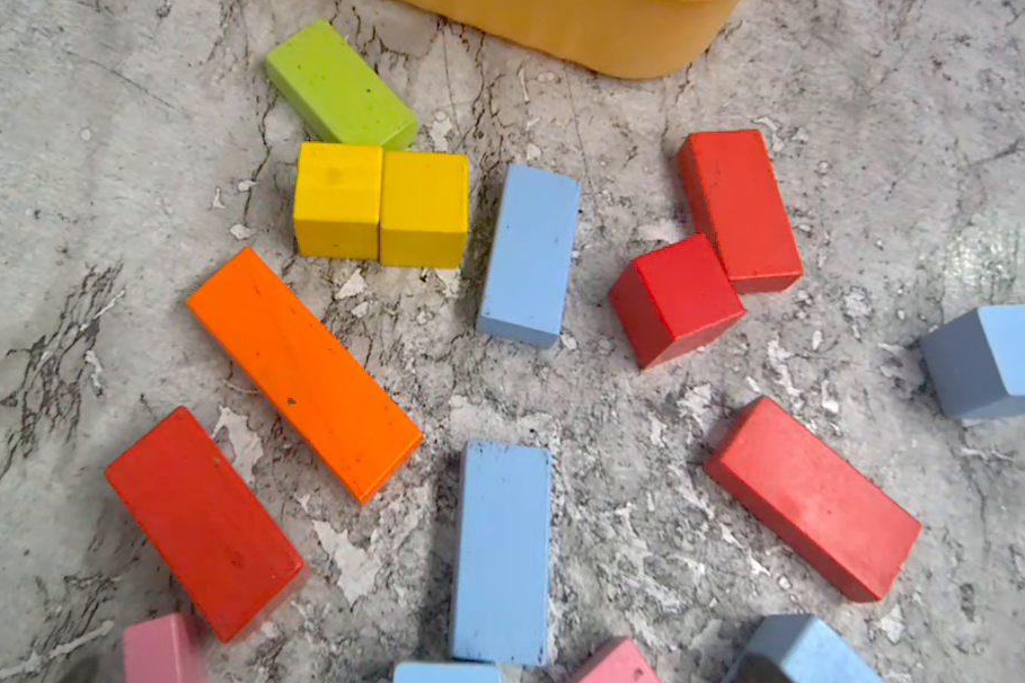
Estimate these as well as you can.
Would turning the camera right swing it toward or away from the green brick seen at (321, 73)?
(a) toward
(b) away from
b
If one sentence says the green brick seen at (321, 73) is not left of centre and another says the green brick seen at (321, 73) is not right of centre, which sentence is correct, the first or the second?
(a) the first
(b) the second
b
